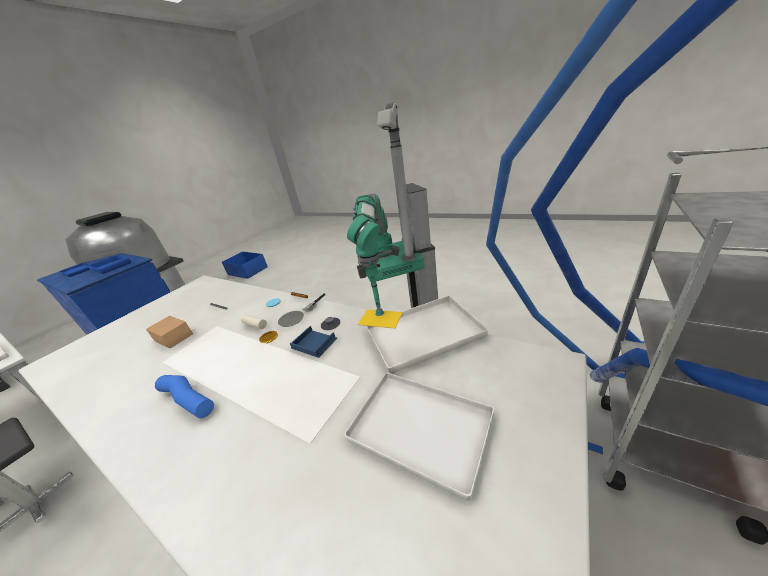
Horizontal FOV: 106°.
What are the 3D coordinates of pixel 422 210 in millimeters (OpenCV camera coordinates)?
(207, -416, 1542)

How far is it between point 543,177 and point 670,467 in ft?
13.145

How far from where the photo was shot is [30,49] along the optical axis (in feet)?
10.540

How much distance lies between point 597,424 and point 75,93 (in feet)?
20.439

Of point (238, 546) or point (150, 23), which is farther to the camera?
point (150, 23)

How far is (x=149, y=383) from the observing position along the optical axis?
130.9cm

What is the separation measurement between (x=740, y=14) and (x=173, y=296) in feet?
18.599

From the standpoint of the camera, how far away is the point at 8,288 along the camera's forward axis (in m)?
3.306

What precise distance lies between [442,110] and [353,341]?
173.42 inches

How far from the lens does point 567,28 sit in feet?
10.980

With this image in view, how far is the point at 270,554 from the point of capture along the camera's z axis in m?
0.700

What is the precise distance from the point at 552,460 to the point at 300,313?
1.279m

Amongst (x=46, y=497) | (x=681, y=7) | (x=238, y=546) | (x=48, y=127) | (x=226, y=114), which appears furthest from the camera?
(x=226, y=114)

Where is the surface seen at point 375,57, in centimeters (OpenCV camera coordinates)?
(-13.3, -360.9, 449.4)

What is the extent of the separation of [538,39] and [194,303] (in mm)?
4731

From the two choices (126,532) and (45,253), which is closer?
(126,532)

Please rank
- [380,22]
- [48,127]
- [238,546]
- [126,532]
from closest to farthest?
1. [238,546]
2. [126,532]
3. [48,127]
4. [380,22]

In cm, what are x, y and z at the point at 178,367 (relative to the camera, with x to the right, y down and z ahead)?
(-98.0, 37.9, 136.9)

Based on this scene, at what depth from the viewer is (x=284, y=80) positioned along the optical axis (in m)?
5.463

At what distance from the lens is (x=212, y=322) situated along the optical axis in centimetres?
168.5

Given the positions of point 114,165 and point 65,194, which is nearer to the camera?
point 65,194

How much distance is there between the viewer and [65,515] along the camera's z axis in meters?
1.634

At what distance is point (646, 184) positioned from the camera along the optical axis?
3.699 m
